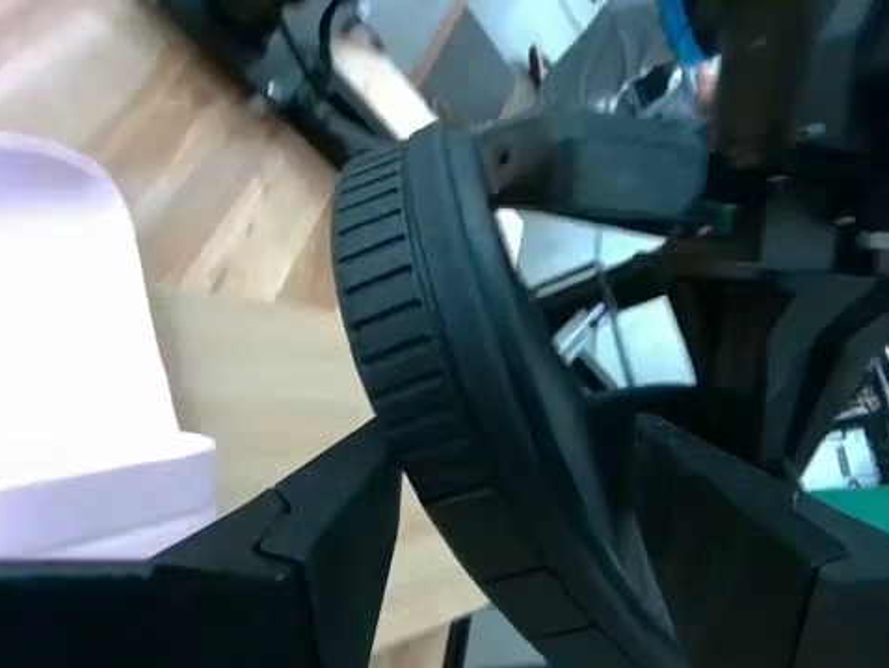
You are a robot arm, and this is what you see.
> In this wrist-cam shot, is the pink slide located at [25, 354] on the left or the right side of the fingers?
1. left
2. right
1.
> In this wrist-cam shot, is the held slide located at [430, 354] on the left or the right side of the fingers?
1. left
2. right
1.
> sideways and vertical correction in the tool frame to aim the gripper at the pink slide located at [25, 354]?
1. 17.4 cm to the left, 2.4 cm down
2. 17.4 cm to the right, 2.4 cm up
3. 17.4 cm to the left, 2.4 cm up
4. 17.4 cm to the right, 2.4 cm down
1.
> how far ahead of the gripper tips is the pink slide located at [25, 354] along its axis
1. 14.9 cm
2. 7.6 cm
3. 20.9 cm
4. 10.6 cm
4.
